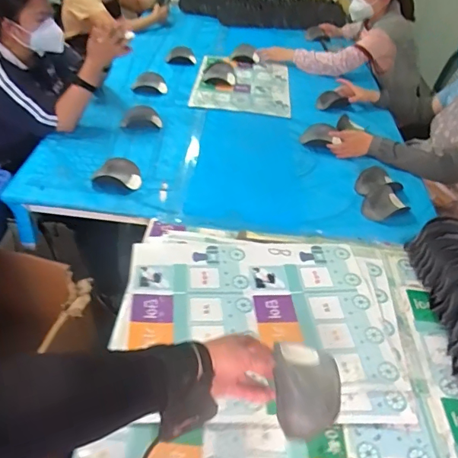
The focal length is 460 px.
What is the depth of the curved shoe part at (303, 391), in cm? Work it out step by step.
Endpoints: (304, 345), (305, 440)
Real span ≈ 14.7 cm
Span in the image = √((305 - 304)² + (440 - 345)²) = 95 px
Depth = focal length · real span / span in the image = 460 · 14.7 / 95 = 71.2 cm
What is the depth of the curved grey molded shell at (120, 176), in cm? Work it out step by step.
Endpoints: (94, 173), (142, 183)
Real span ≈ 13.9 cm
Span in the image = √((142 - 94)² + (183 - 173)²) = 49 px
Depth = focal length · real span / span in the image = 460 · 13.9 / 49 = 130.5 cm
